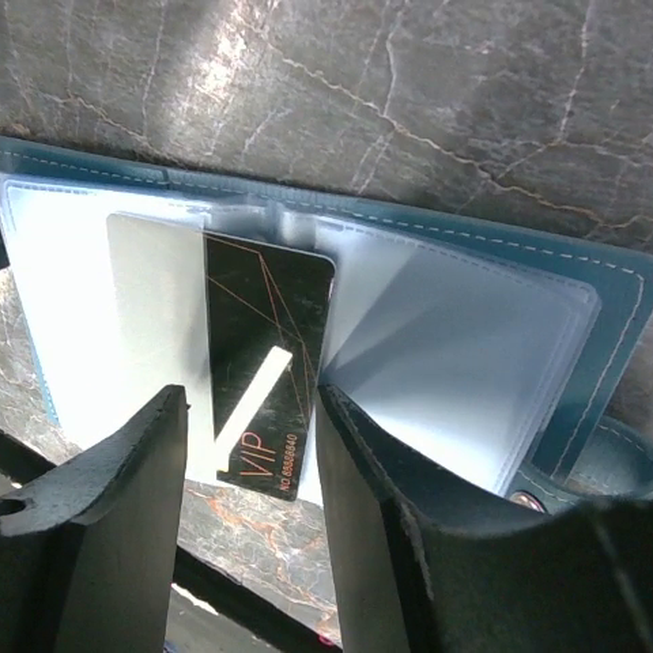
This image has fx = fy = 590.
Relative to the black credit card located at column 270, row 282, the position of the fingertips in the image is lower.
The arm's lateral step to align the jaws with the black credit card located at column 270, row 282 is 4 millimeters right.
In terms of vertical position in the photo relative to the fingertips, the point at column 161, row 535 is further down.
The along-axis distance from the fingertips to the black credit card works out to 10 millimeters.
